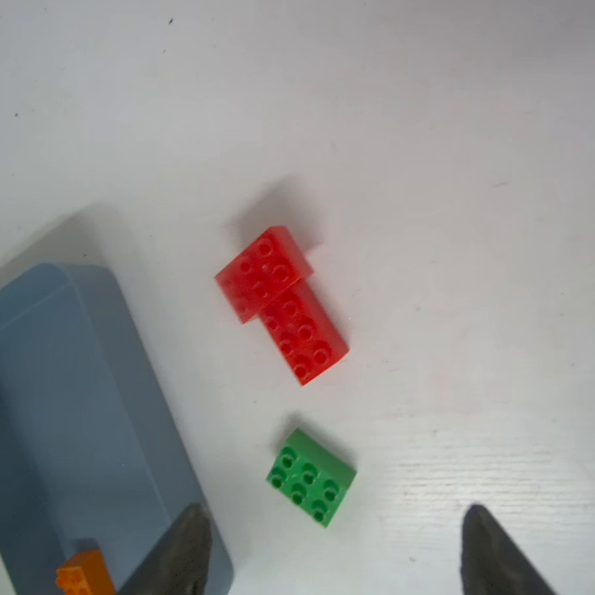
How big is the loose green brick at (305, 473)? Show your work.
Physical span ≈ 4.7 cm
Opposite edges: (278, 453), (342, 500)
Apparent span = √((342 − 278)² + (500 − 453)²) = 79 px
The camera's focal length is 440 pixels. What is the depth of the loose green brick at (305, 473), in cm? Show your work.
Distance from the camera = focal length × physical span / apparent span = 440 × 4.7 / 79 = 26.2 cm
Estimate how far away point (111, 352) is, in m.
0.30
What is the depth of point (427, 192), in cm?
24.8
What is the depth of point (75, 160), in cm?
33.1
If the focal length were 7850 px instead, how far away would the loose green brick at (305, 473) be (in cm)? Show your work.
Distance from the camera = focal length × physical span / apparent span = 7850 × 4.7 / 79 = 467.0 cm
